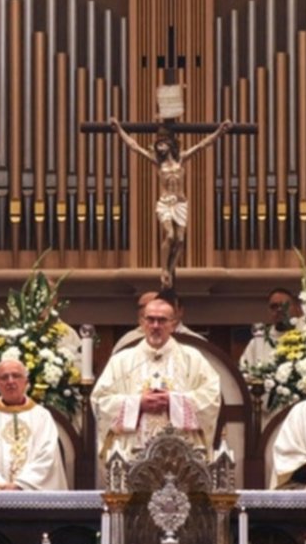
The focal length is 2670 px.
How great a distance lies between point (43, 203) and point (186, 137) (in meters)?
1.26

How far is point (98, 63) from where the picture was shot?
69.7 ft

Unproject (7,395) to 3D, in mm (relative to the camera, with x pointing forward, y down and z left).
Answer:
(15888, 734, 865)

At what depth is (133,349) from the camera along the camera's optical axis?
53.8ft

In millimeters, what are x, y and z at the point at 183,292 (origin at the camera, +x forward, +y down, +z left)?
(20686, 159, -236)

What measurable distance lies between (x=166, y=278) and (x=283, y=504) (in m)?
3.02

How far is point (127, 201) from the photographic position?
68.9ft

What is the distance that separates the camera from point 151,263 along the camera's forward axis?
68.1ft

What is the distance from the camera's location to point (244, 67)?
21.2 m

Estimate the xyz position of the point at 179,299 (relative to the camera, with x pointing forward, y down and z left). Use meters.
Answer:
(20.64, 0.21, -0.20)

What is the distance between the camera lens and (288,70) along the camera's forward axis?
21168 mm

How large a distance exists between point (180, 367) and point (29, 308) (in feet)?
4.49

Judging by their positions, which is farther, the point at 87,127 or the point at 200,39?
the point at 200,39

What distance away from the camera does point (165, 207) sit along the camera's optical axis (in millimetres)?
17614

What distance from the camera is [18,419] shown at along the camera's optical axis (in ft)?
52.2

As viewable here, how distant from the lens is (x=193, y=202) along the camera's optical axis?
2102cm

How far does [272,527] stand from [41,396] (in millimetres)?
2472

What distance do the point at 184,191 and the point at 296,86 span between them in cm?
127

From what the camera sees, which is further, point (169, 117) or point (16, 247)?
point (16, 247)

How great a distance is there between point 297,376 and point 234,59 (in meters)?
5.08
